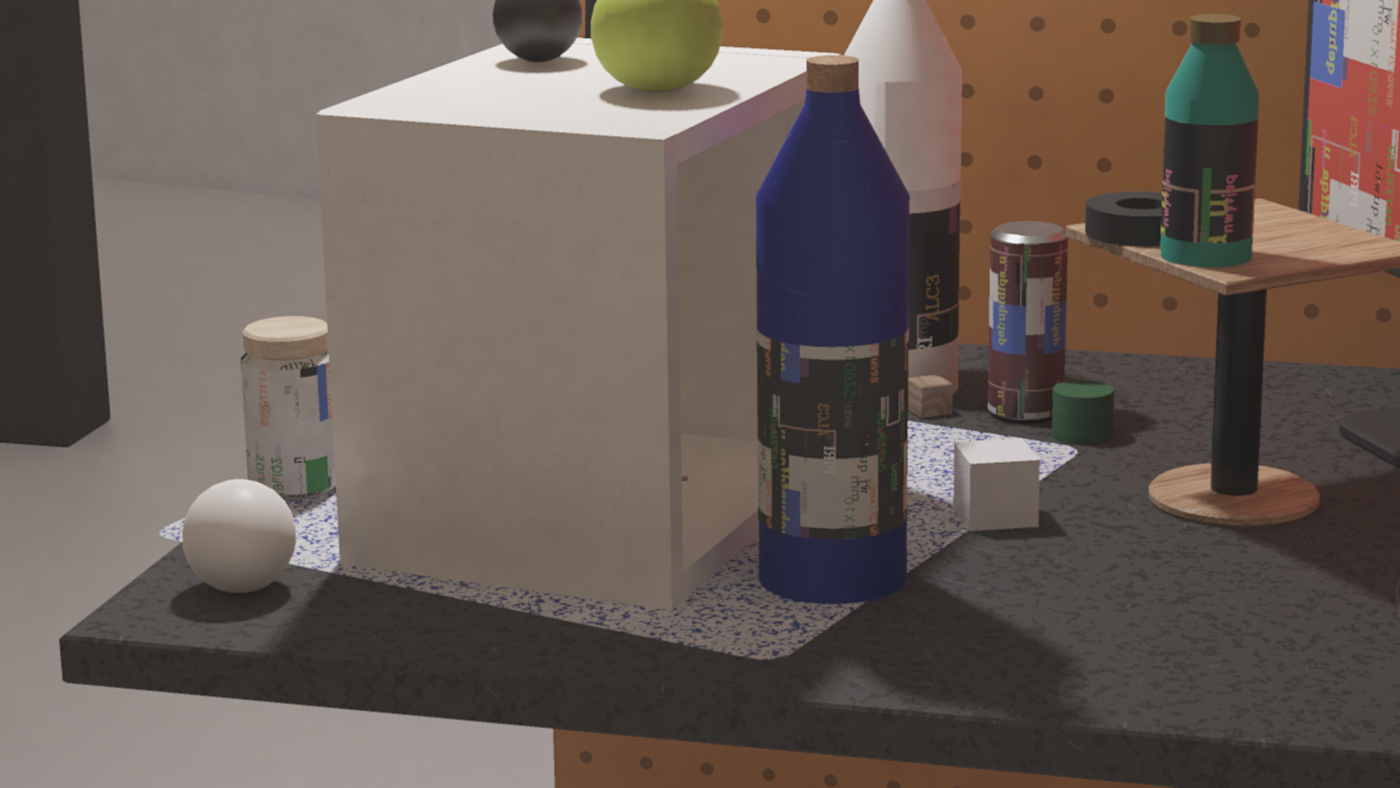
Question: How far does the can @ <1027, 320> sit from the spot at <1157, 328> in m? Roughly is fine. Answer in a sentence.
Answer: The distance is about 0.4m.

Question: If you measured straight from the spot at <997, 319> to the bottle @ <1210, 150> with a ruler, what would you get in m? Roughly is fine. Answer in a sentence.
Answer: That's roughly 0.3m.

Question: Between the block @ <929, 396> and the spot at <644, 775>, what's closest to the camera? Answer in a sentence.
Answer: The block @ <929, 396> is closer.

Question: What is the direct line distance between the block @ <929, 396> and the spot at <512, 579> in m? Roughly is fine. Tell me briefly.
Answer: Around 0.4m.

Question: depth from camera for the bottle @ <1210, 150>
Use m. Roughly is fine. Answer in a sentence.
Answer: I'd say 1.7m.

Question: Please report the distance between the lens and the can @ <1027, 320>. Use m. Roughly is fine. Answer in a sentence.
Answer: The camera is 2.0m from the can @ <1027, 320>.

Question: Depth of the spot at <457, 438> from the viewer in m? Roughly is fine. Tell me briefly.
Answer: Somewhere near 1.7m.

